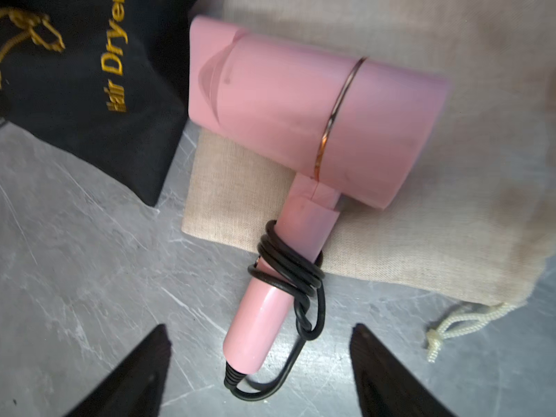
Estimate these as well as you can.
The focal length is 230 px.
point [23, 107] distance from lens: 0.172 m
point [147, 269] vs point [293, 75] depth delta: 0.094 m
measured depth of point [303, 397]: 0.186 m
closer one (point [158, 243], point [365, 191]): point [365, 191]
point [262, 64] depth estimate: 0.125 m
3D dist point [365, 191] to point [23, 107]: 0.265 m
